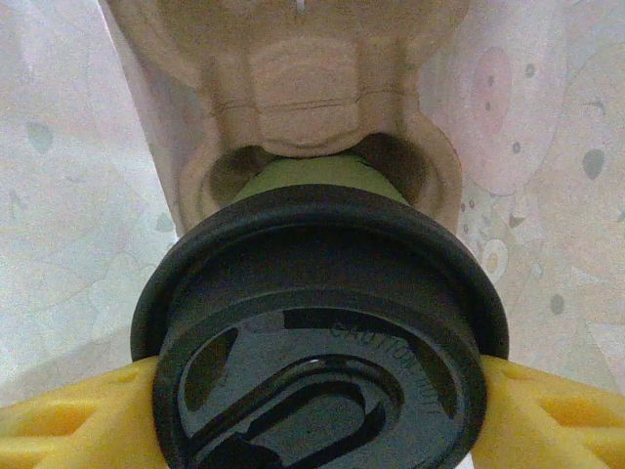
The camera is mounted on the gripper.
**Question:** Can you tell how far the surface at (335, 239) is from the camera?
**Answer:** about 7.4 centimeters

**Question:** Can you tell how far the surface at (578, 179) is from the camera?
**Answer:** about 9.2 centimeters

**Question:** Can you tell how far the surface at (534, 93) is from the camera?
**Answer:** about 10.6 centimeters

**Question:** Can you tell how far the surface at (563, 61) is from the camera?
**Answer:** about 9.3 centimeters

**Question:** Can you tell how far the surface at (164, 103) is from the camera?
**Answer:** about 12.6 centimeters

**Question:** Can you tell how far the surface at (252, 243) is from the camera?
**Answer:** about 7.7 centimeters

